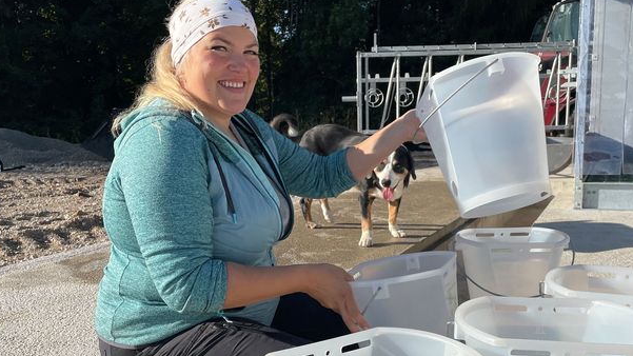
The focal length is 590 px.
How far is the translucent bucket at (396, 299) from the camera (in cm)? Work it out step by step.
Edges: (353, 292), (457, 292)
Physical size ≈ 30.0 cm
Size in the image = 457 − 353 = 104 px
Depth = focal length × physical size ÷ size in the image = 590 × 30.0 ÷ 104 = 170.2 cm
